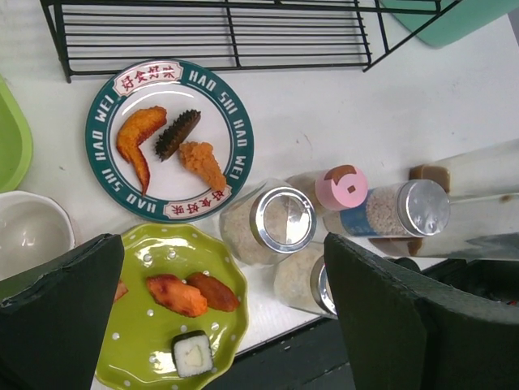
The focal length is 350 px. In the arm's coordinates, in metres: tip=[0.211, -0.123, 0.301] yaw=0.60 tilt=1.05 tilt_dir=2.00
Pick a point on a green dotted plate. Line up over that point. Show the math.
Green dotted plate: at (173, 249)
Spot straight below the gripper: (157, 248)
Offset right in the image ≈ 0.019 m
Offset up in the image ≈ -0.001 m
Image right, in the arm's axes = (cos(yaw), sin(yaw)) = (cos(0.60), sin(0.60)) = (0.825, 0.565)
Image up, in the arm's axes = (-sin(yaw), cos(yaw)) = (-0.565, 0.825)
Move = offset right × image right + offset up × image up = 0.019 × (0.825, 0.565) + (-0.001) × (-0.565, 0.825) = (0.016, 0.010) m
Target = tip + move = (0.211, -0.123) + (0.016, 0.010) = (0.227, -0.113) m
Distance to move = √(0.016² + 0.010²) = 0.019 m
Lined up before the move (within 0.02 m)? 0.019 < 0.02, so yes
